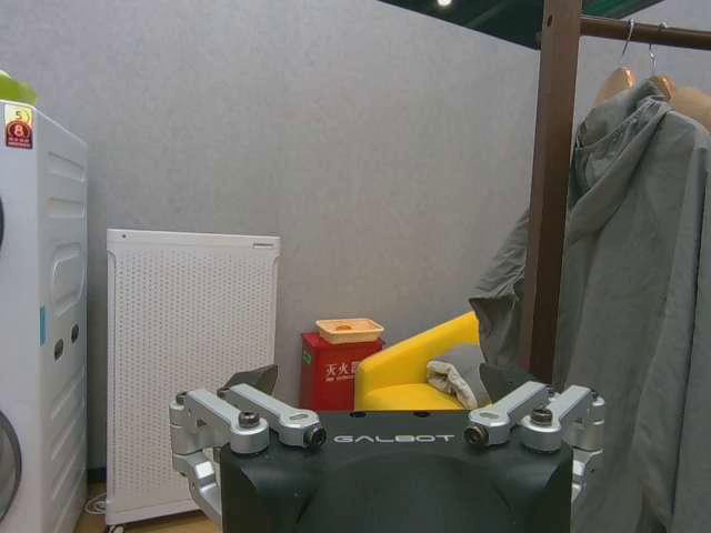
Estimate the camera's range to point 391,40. About 214.5 centimeters
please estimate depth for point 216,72 About 183.1 centimeters
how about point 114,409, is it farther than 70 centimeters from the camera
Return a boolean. True
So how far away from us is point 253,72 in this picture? About 189.6 centimeters
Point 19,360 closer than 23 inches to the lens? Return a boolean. False
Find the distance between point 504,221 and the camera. About 255.0 centimeters
